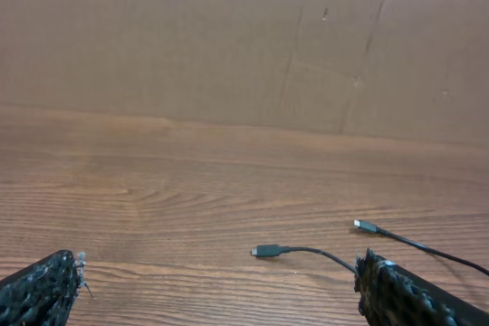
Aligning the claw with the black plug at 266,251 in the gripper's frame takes 5 centimetres right and 15 centimetres down.
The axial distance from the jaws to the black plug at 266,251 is 17 centimetres.
